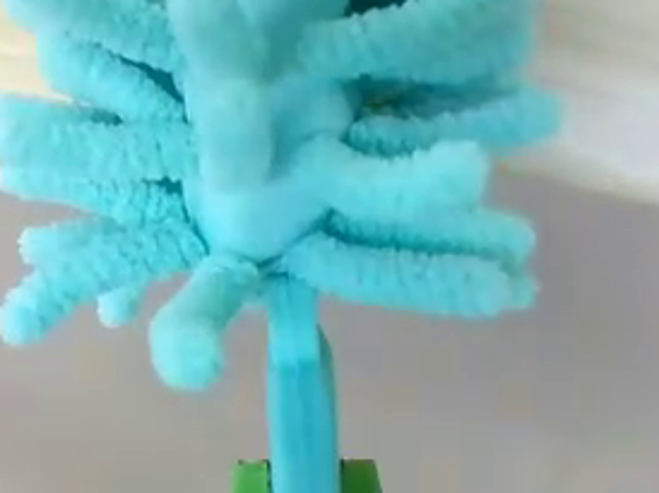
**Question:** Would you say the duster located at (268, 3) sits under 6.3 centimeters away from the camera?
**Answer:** No

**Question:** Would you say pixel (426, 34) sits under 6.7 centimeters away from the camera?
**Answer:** No

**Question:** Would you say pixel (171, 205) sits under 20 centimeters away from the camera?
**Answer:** Yes

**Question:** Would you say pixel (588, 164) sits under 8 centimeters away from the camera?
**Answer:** No

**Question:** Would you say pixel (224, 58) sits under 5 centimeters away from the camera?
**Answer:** No

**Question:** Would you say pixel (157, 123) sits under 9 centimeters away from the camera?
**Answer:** No

